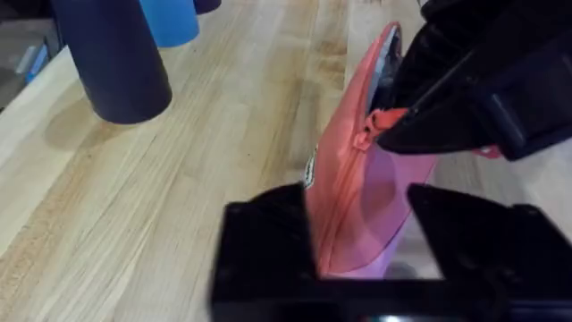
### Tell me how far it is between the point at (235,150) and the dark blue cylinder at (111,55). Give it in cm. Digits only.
13

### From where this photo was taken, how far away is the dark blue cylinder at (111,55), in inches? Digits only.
10

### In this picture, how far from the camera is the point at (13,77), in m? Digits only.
1.37

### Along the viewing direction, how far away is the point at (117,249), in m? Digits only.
0.24

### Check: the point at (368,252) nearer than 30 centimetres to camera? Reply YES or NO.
YES

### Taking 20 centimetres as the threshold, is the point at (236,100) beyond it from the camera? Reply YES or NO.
YES

